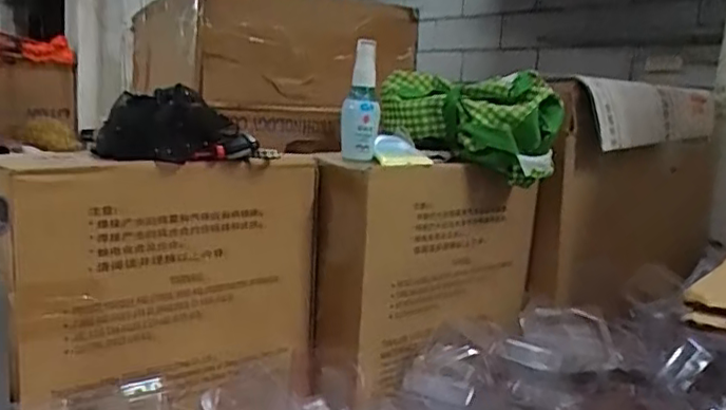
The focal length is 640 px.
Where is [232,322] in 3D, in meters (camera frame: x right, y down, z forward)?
(-0.124, 0.112, 0.615)

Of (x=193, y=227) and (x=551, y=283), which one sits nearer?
(x=193, y=227)

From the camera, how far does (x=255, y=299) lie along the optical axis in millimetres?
635

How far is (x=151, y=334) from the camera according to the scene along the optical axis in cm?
56.1

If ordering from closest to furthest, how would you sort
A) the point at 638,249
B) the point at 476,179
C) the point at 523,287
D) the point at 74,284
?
1. the point at 74,284
2. the point at 476,179
3. the point at 523,287
4. the point at 638,249

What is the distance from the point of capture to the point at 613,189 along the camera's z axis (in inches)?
33.16

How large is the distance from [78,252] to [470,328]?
43.2 centimetres

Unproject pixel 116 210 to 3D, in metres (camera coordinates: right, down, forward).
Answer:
(-0.200, 0.005, 0.522)

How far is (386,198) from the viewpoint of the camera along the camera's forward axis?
2.028 ft

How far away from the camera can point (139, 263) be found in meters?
0.55

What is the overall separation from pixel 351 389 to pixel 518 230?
11.22 inches

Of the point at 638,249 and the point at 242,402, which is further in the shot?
the point at 638,249

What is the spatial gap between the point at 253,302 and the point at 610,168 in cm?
48.3

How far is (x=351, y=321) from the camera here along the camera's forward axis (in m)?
0.65

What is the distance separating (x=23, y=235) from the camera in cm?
47.7

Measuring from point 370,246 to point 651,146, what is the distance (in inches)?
17.43

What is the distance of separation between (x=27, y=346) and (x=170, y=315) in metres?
0.12

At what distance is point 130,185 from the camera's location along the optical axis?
523mm

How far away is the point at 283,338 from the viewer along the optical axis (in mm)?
653

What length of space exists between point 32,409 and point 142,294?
122mm

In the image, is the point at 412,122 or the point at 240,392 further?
the point at 412,122

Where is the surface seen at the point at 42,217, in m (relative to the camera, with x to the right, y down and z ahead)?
(-0.238, 0.009, 0.478)

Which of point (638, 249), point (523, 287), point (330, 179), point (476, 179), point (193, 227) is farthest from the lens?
point (638, 249)
